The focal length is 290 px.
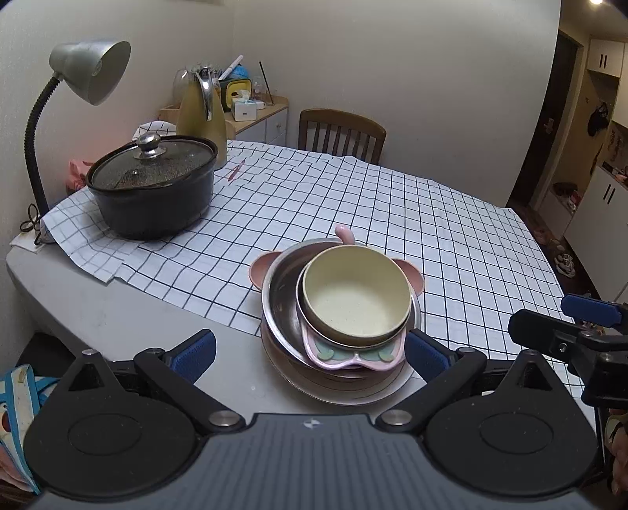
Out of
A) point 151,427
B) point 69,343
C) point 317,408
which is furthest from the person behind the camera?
point 69,343

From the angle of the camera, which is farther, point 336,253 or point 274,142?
point 274,142

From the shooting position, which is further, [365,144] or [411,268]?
[365,144]

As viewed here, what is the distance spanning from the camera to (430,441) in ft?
0.16

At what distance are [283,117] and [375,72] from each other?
0.51 meters

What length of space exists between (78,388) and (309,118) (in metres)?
1.49

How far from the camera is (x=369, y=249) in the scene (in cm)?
32.3

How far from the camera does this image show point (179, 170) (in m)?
0.45

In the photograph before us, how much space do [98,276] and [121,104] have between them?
0.69 metres

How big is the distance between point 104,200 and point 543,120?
3.50m

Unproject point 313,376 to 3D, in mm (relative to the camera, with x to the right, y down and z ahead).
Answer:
(3, 118, 287)

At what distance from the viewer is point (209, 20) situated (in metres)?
0.93

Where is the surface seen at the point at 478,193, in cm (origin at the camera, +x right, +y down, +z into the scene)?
(91.1, -37.2, 138.5)

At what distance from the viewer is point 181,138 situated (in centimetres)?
57.3

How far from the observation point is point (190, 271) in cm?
43.6

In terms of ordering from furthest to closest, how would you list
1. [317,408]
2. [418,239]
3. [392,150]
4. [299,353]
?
1. [392,150]
2. [418,239]
3. [317,408]
4. [299,353]

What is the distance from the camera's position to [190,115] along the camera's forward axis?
0.61 metres

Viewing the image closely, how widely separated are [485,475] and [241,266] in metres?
0.46

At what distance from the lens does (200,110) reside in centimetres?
59.8

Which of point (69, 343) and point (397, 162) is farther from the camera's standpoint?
point (397, 162)

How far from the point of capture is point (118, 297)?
383mm

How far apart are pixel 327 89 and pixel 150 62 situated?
2.756 feet

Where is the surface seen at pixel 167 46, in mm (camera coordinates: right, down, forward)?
(-540, -812, 786)
